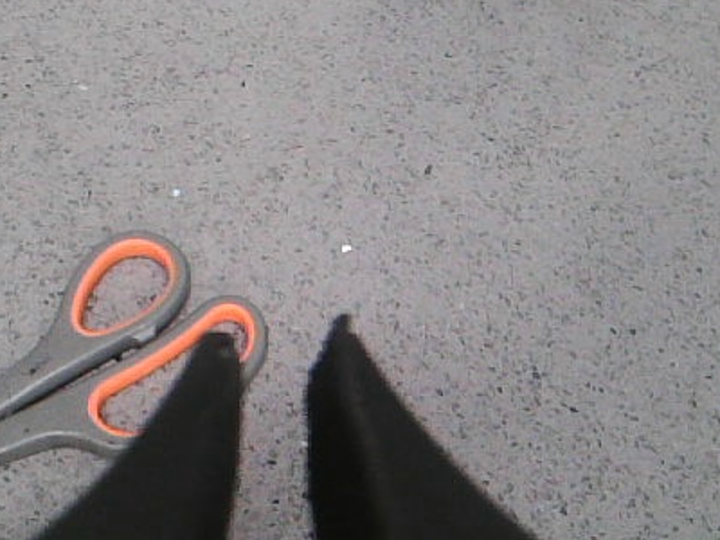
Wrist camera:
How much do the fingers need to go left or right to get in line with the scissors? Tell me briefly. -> From here, 3.0 inches left.
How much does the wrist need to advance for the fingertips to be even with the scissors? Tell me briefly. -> Roughly 5.9 inches ahead of the tips.
